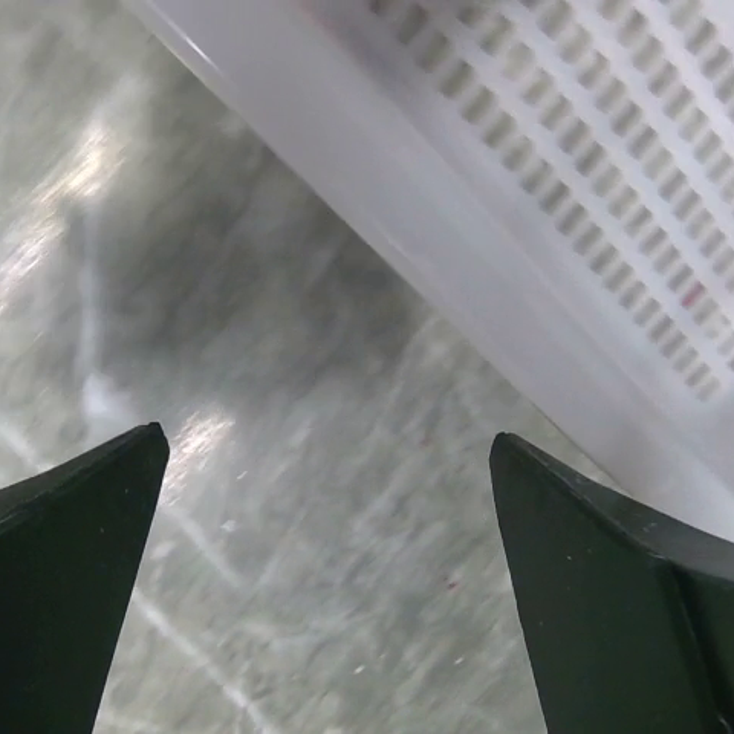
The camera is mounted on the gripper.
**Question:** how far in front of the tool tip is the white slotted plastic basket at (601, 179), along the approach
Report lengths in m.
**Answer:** 0.085 m

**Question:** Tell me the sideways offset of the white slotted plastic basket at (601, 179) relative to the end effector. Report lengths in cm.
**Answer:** Right: 8.4 cm

